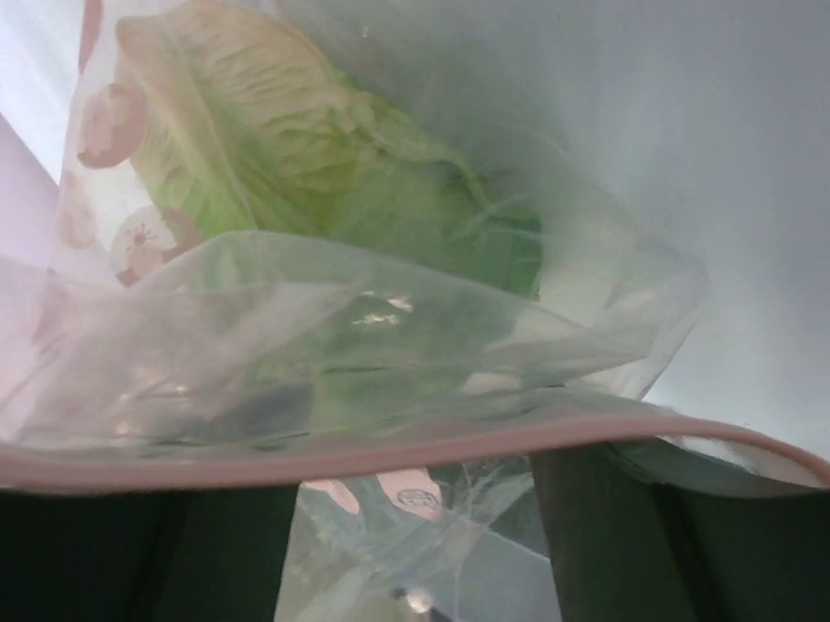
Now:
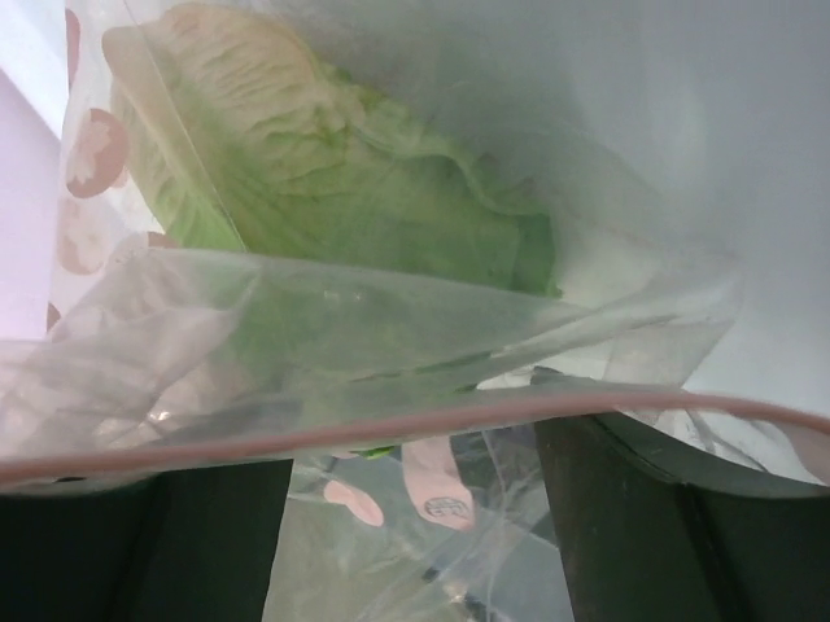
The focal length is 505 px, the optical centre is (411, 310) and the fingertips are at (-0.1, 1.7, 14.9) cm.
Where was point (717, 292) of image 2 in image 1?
[688, 300]
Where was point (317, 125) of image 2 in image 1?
[329, 125]
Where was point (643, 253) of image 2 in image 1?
[611, 256]
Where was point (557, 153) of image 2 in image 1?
[535, 158]
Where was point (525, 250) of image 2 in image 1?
[517, 252]
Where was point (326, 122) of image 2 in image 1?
[338, 123]
